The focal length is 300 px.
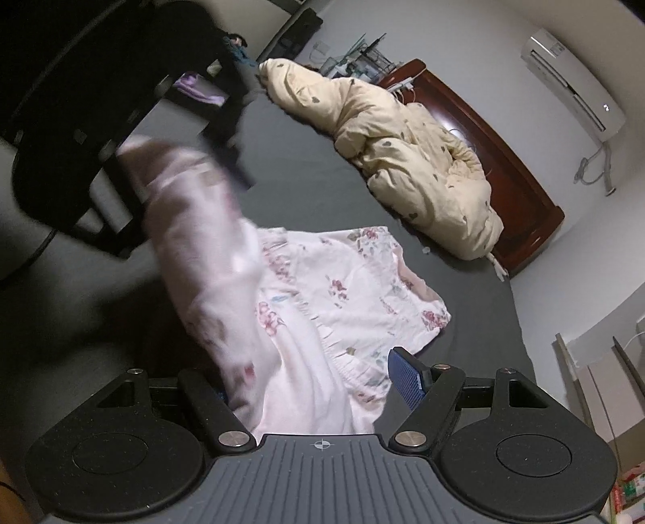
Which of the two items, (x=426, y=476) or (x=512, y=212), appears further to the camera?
(x=512, y=212)

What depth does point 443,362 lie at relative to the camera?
420 mm

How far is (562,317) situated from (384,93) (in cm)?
104.1

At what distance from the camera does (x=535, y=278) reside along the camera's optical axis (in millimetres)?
1413

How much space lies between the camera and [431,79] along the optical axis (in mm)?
1589

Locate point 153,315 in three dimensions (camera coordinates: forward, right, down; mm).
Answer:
(184, -119, 26)

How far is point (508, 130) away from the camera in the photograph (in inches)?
59.52

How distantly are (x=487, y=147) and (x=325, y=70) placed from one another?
49.51 inches

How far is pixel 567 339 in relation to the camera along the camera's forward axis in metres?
0.770

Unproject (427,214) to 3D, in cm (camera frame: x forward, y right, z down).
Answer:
(67.7, 24.6, -15.3)

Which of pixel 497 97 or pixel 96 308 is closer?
pixel 96 308

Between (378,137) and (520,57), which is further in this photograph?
(520,57)

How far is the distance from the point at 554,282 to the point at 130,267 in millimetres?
1624

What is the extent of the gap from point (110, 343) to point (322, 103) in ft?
2.491

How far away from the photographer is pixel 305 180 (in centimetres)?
49.6

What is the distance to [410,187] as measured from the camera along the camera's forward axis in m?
0.655

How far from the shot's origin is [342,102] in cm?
72.3

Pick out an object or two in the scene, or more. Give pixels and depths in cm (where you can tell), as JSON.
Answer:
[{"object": "garment", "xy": [322, 290]}, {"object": "air conditioner", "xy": [571, 88]}, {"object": "crumpled cream duvet", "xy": [414, 162], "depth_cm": 67.2}, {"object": "dark red headboard", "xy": [504, 152], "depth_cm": 151.4}]
